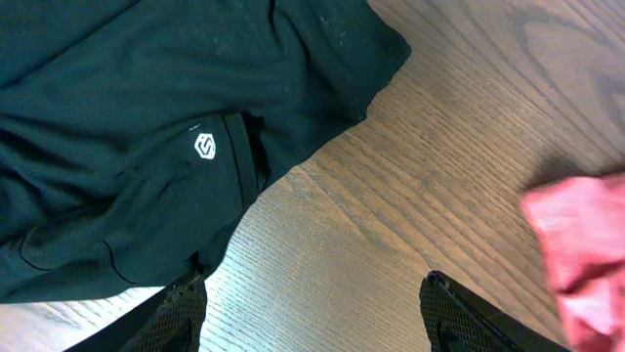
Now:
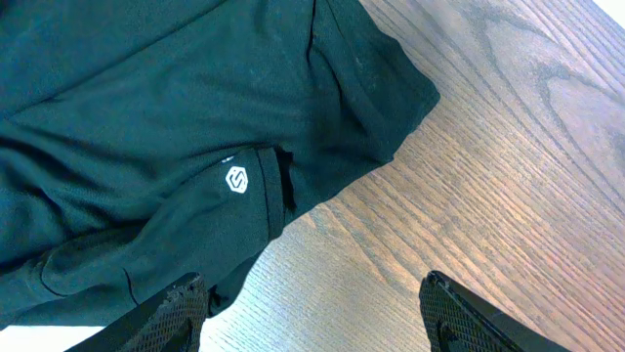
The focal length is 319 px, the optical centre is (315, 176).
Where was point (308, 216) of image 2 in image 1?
[284, 181]
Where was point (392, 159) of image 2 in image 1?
[365, 118]
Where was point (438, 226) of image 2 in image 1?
[418, 182]
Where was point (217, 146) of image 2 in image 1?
[185, 116]
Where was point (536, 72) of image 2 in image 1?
[511, 17]
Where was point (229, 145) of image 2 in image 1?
[198, 114]
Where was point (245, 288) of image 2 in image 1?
[228, 256]
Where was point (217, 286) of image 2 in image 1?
[198, 253]
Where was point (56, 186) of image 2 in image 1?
[30, 168]
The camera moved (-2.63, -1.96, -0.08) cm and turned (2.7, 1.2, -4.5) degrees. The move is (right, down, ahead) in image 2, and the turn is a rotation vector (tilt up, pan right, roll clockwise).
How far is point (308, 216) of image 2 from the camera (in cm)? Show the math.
Same point in image 1: (284, 181)
Lens distortion: small
With the camera's turn undone = (284, 181) rotated by (-2.7, -1.2, 4.5) degrees = (276, 193)
Disparity in x = 276 − 308 = -32 px
Pixels from centre = 276 − 315 = -39 px
Depth = (focal length × move right − pixels from centre × move ahead) / disparity = (319 × (-2.63) − (-39) × (-0.08)) / (-32) = (-838.97 − 3.12) / (-32) = -842.09 / (-32) = 26.3 cm
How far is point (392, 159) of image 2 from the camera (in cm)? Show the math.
Same point in image 1: (365, 118)
Lens distortion: small
With the camera's turn undone = (365, 118) rotated by (-2.7, -1.2, 4.5) degrees = (362, 137)
Disparity in x = 362 − 392 = -30 px
Pixels from centre = 362 − 315 = 47 px
Depth = (focal length × move right − pixels from centre × move ahead) / disparity = (319 × (-2.63) − 47 × (-0.08)) / (-30) = (-838.97 − (-3.76)) / (-30) = -835.21 / (-30) = 27.8 cm
